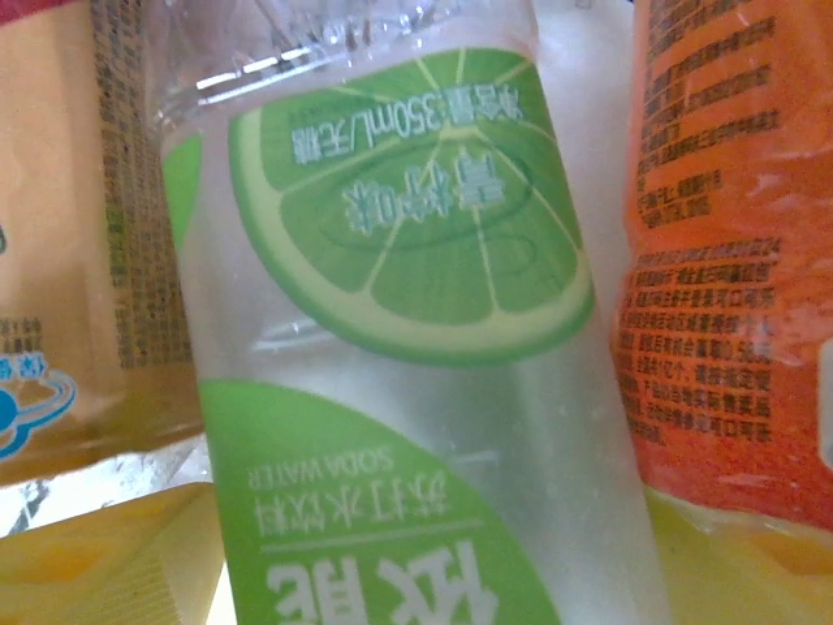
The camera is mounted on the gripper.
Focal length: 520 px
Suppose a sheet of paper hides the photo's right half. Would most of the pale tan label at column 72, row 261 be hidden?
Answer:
no
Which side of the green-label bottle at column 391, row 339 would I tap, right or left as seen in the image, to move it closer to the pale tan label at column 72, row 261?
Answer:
right
